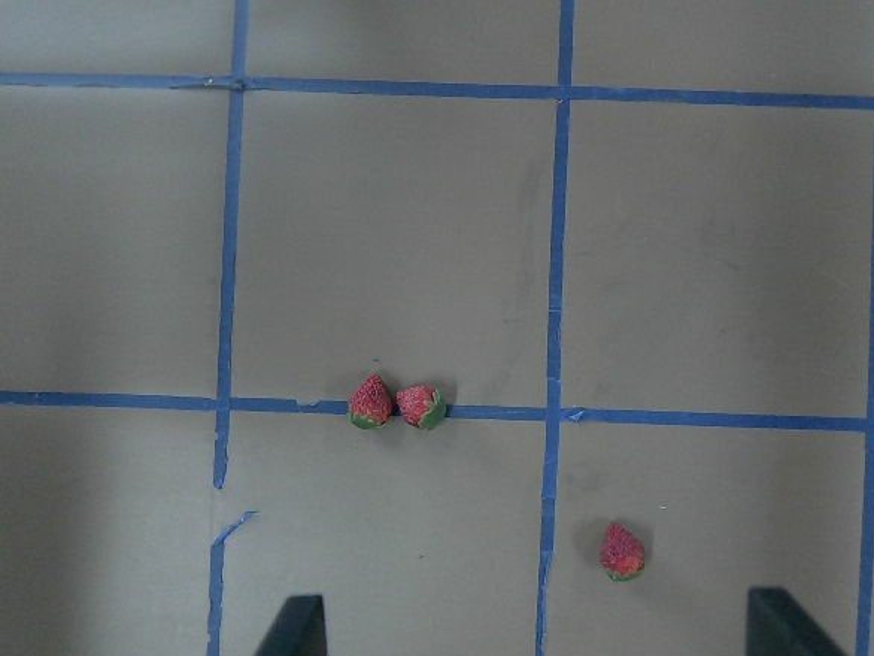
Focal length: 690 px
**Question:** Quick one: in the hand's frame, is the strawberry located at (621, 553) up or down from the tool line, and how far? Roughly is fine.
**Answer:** down 0.11 m

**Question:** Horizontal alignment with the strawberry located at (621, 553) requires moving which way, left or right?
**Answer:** right

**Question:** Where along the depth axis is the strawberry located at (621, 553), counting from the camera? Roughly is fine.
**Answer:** 0.48 m

